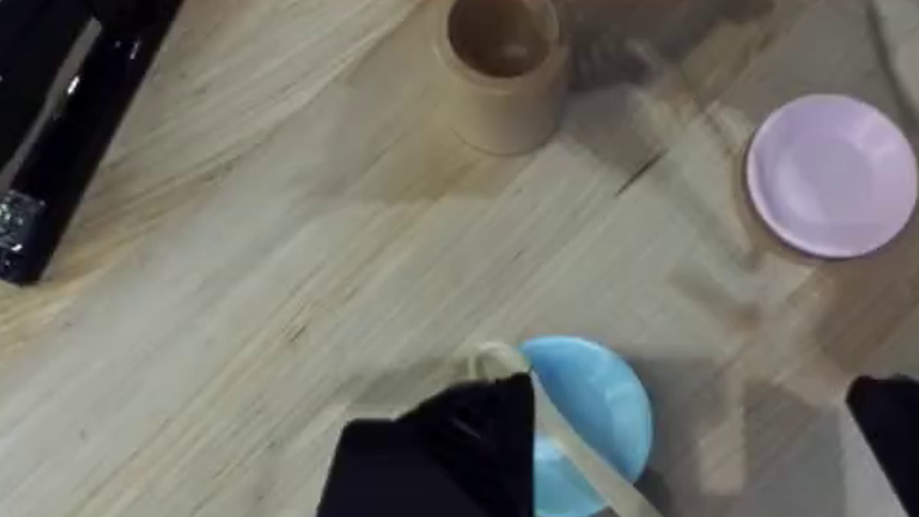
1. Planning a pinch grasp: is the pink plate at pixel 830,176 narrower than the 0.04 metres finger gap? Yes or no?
no
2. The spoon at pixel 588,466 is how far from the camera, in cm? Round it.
29
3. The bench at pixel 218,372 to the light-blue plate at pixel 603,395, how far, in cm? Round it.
17
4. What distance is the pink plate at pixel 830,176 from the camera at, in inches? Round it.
13
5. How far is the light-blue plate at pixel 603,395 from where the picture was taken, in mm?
306
